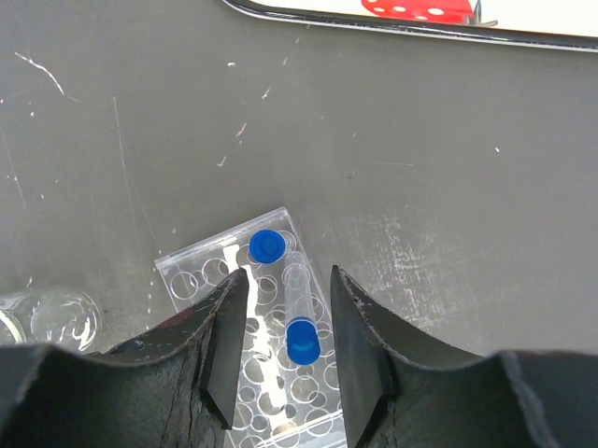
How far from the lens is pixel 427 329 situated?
0.738ft

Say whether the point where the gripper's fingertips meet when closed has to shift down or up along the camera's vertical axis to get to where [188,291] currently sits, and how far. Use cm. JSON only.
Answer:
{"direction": "down", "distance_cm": 2.0}

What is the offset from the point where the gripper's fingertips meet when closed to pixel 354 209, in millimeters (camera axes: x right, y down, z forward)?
(38, -31, 77)

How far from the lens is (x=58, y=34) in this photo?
9.05 inches

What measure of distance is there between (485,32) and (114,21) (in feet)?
0.75

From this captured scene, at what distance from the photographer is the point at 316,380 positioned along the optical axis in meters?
0.23

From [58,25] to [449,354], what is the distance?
0.29 metres

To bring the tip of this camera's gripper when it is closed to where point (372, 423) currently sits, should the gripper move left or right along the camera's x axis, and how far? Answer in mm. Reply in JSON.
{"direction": "right", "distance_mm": 19}

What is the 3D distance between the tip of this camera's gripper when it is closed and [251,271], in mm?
82

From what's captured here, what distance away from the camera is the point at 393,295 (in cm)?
22.5

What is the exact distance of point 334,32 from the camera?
226mm

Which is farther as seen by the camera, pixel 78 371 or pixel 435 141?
pixel 435 141

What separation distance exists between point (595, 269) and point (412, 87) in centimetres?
15.9

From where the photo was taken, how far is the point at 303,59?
0.23 metres

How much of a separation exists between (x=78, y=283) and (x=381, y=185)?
200mm

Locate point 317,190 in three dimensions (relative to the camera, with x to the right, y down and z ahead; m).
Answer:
(0.011, -0.022, 0.226)

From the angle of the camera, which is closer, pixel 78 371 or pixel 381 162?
pixel 78 371

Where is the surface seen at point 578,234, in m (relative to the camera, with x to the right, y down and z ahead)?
(0.173, 0.005, 0.223)

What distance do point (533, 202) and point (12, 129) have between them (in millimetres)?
330

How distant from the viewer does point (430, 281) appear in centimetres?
22.5

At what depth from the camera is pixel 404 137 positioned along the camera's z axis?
22.5 centimetres

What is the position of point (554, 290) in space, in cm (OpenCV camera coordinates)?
(15.8, 3.9, 22.3)

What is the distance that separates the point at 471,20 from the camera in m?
0.22

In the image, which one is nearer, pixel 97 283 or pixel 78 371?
pixel 78 371

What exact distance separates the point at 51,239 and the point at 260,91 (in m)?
0.16
